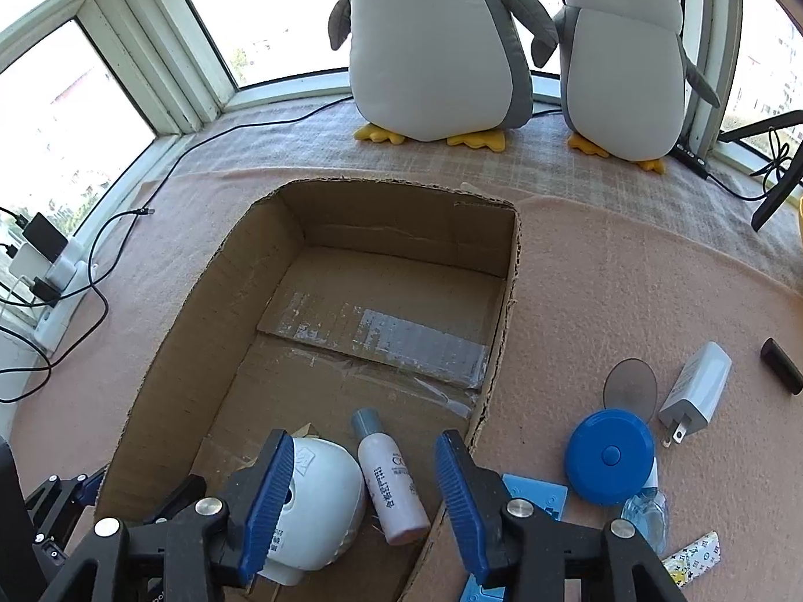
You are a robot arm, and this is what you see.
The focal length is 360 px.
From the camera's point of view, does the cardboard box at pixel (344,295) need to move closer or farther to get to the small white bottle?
closer
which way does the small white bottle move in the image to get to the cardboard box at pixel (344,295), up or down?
up
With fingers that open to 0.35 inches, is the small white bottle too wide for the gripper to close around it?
yes
